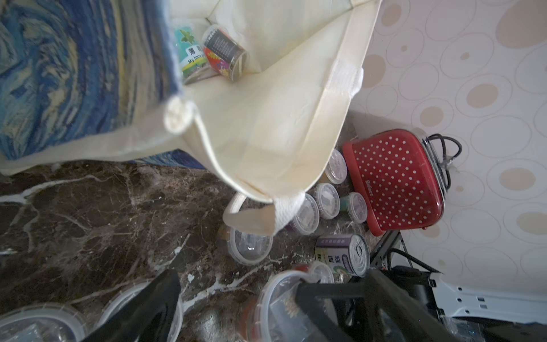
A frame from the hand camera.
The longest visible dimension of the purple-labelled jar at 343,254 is 0.111m.
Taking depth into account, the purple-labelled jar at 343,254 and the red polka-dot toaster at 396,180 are 0.259m apart.
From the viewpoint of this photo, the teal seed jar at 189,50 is 0.280m away.
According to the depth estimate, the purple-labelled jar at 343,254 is 0.366m from the camera.
